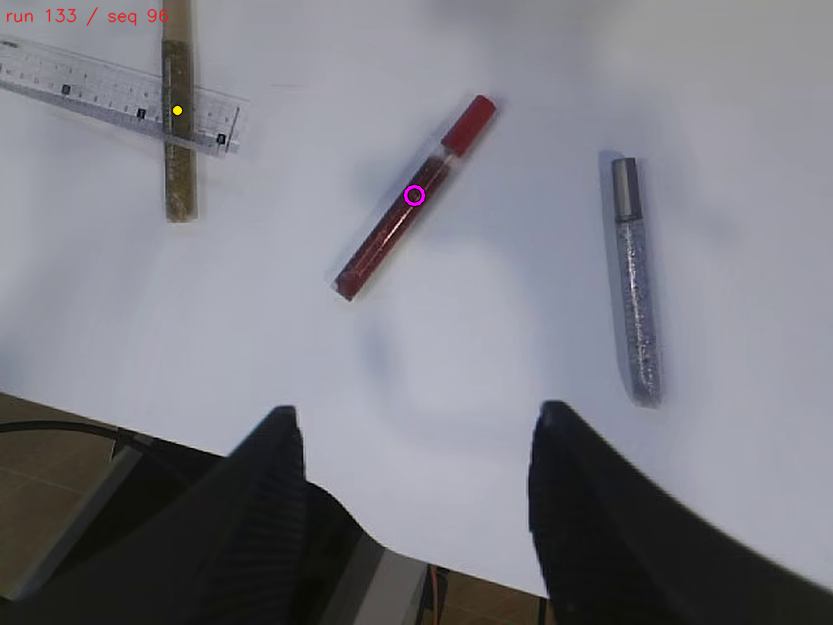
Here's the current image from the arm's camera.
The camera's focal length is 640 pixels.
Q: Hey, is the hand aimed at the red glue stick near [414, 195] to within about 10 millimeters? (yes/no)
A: No
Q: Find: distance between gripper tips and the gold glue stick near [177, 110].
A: The straight-line distance between the gripper tips and the gold glue stick near [177, 110] is 291 millimeters.
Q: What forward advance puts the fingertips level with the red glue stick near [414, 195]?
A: The gripper's remaining advance to be level with the red glue stick near [414, 195] is 230 millimeters.
